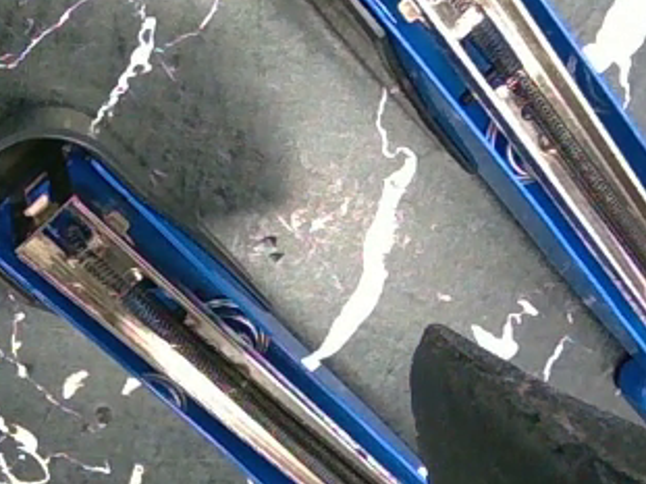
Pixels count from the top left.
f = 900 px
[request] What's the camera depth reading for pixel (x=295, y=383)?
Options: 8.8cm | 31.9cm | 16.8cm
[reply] 16.8cm
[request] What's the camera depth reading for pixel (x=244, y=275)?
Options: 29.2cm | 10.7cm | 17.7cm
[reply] 17.7cm
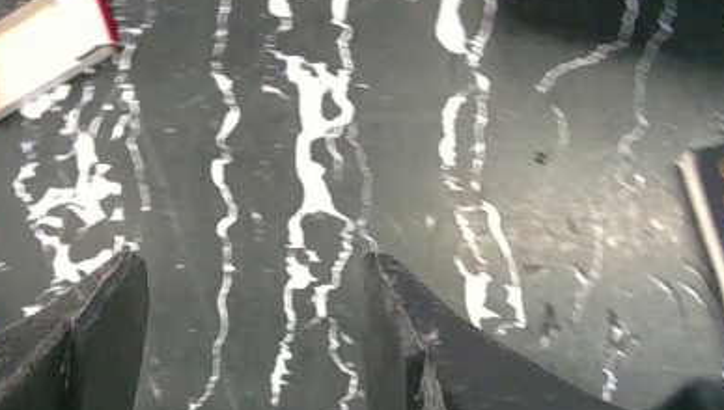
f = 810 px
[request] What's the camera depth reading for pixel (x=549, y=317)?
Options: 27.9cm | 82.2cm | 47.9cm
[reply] 27.9cm
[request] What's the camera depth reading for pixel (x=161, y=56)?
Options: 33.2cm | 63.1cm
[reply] 33.2cm
